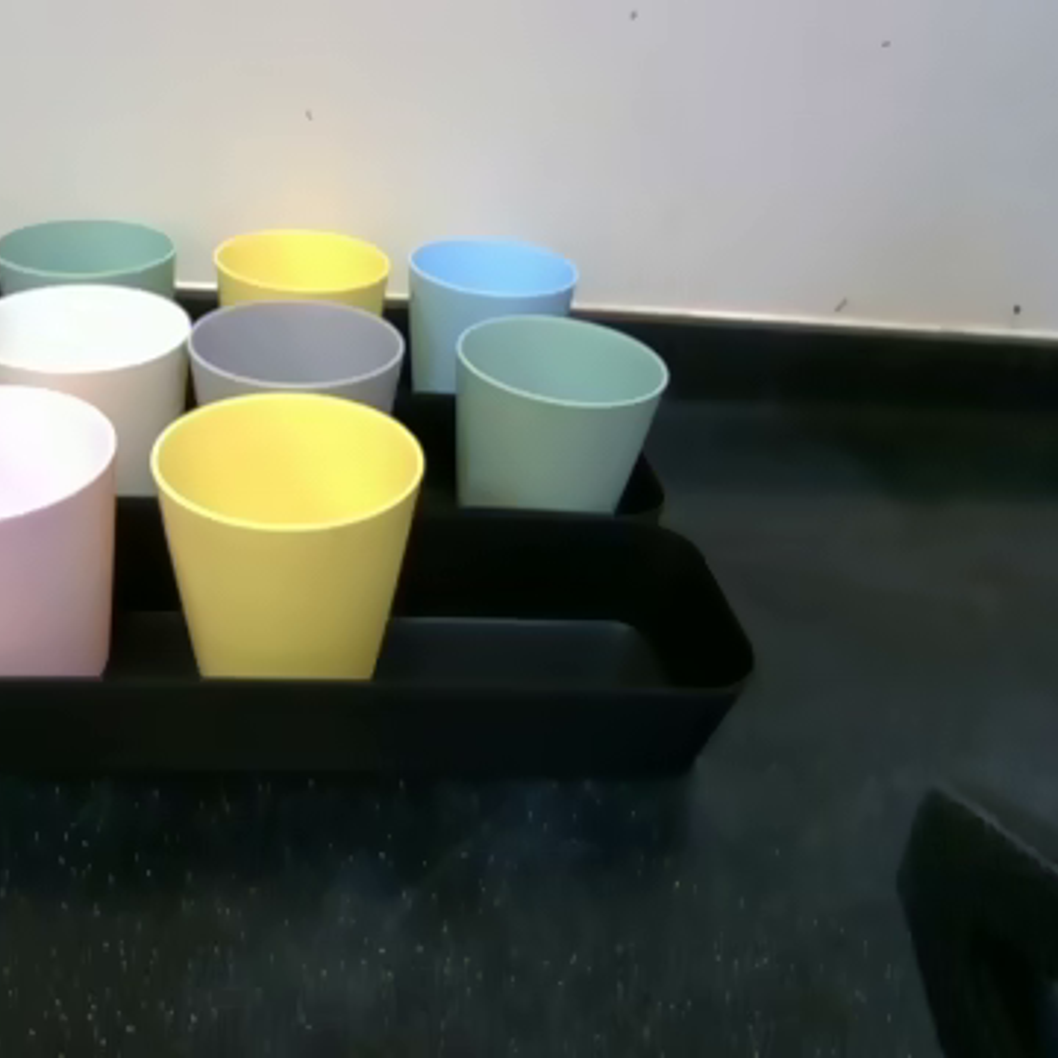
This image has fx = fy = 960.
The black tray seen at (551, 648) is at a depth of 0.34 metres.
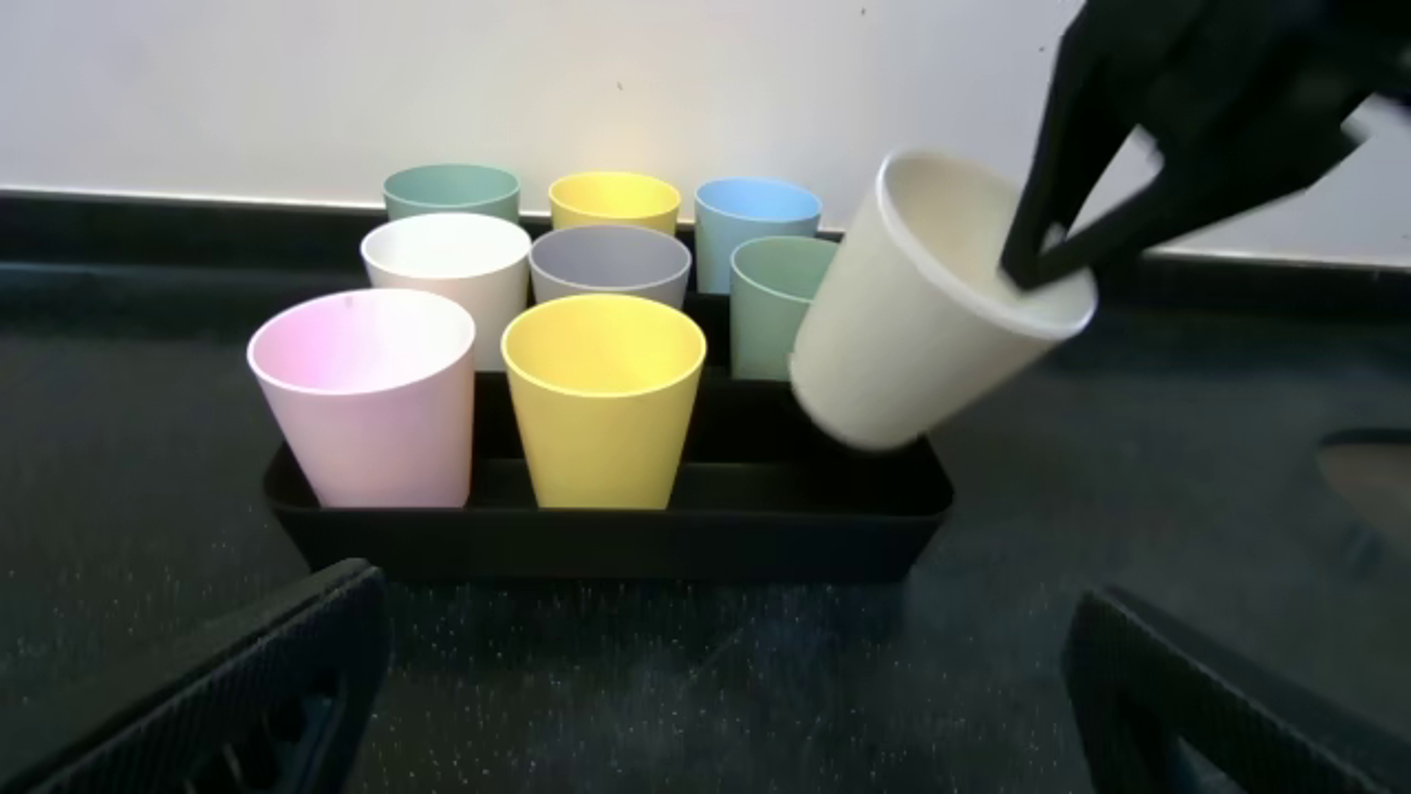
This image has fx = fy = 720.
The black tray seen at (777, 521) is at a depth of 0.27 metres.
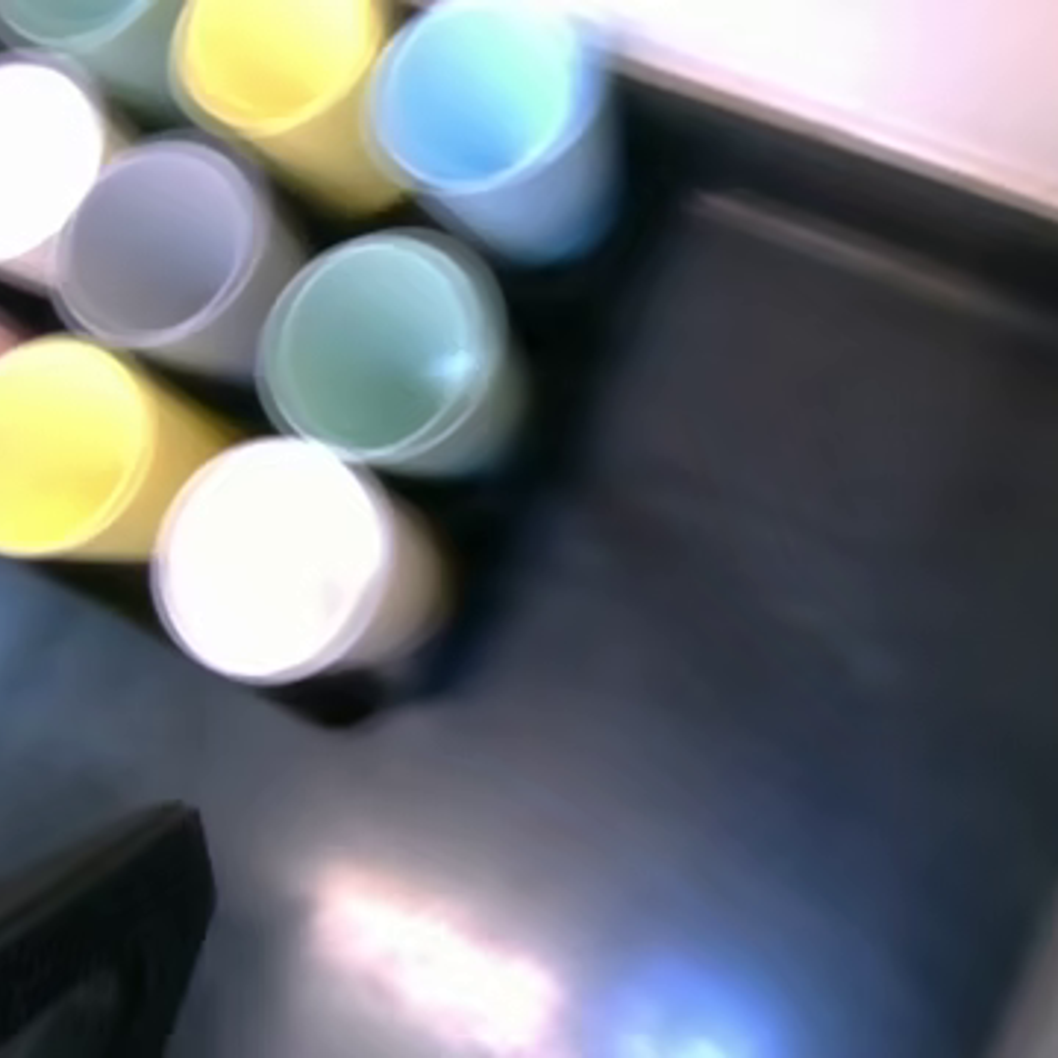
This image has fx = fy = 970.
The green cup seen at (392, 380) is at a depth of 0.35 metres.
